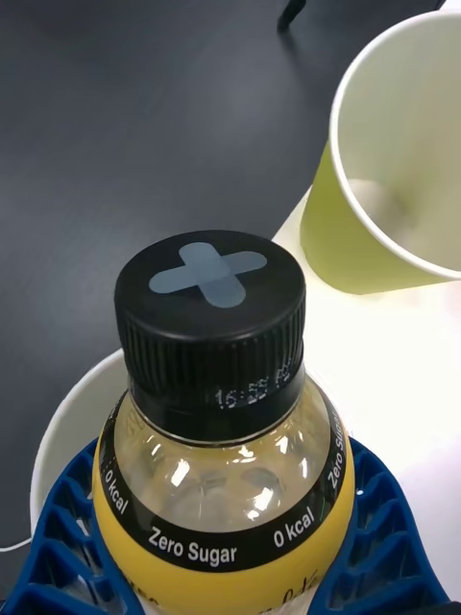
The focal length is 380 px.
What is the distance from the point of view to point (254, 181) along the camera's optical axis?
1241 mm

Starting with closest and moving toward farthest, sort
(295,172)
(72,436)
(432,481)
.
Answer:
(72,436) → (432,481) → (295,172)

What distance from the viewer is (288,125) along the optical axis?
125.9 centimetres

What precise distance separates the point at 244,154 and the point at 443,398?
3.351ft

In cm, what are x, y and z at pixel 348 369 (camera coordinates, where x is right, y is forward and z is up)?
(15.1, 47.8, -7.6)

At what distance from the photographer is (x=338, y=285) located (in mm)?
467

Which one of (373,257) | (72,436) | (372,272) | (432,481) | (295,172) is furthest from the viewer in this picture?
(295,172)

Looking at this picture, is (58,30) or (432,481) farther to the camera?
(58,30)

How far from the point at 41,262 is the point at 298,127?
0.96 metres

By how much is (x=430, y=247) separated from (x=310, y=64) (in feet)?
3.77

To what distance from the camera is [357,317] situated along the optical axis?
0.49 meters

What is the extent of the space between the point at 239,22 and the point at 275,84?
0.26m

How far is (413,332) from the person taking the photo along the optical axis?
0.49 meters

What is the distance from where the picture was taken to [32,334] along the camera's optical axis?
1203mm

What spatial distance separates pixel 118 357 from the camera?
25.2cm

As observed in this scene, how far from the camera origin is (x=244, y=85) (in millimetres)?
1276

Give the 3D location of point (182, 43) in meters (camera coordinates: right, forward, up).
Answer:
(-0.160, 1.293, 0.919)

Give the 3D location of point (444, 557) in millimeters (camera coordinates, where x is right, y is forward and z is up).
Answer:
(258, 449, -298)

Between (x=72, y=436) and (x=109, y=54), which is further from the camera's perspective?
(x=109, y=54)

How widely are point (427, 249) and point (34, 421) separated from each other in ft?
3.94

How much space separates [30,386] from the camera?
118.8 centimetres

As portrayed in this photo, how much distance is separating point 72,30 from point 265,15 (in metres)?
0.67

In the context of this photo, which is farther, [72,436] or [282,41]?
[282,41]
